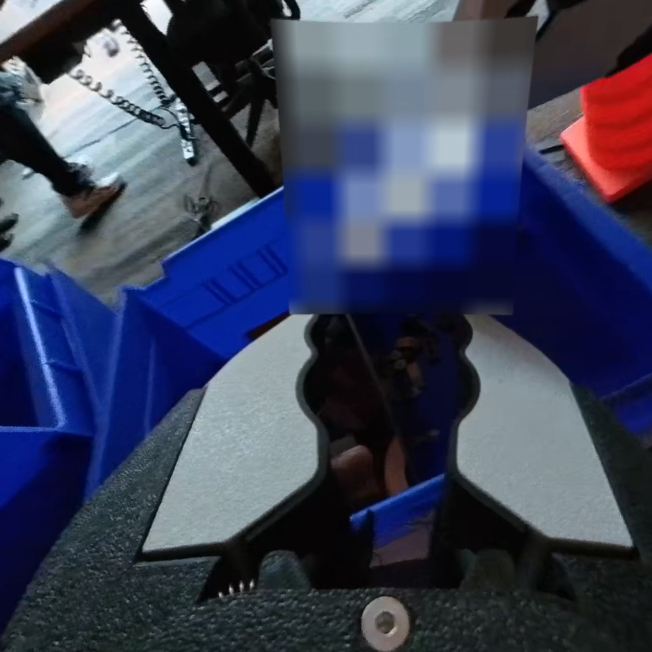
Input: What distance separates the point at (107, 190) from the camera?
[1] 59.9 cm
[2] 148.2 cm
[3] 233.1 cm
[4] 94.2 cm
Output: 3
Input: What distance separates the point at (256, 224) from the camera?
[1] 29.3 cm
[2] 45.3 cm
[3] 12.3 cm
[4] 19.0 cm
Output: 1
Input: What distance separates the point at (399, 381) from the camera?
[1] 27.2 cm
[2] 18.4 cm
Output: 1
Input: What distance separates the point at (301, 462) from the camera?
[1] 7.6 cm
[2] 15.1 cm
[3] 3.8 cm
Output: 1
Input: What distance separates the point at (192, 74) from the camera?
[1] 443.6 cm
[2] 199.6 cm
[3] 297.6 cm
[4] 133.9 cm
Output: 4
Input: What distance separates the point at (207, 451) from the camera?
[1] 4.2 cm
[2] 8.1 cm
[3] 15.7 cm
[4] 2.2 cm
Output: 2
